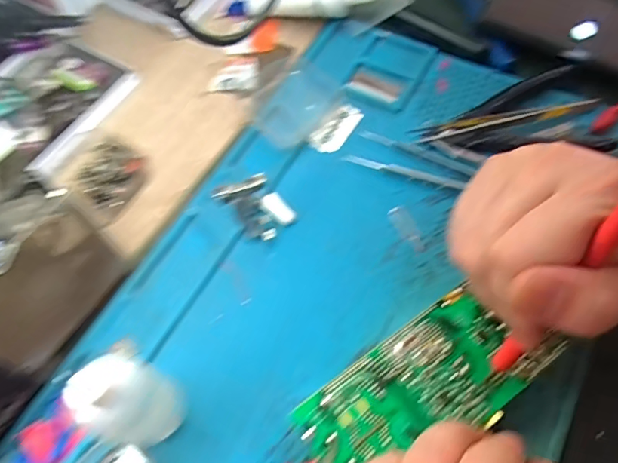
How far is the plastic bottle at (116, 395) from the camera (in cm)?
22.3
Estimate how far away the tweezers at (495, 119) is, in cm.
32.1
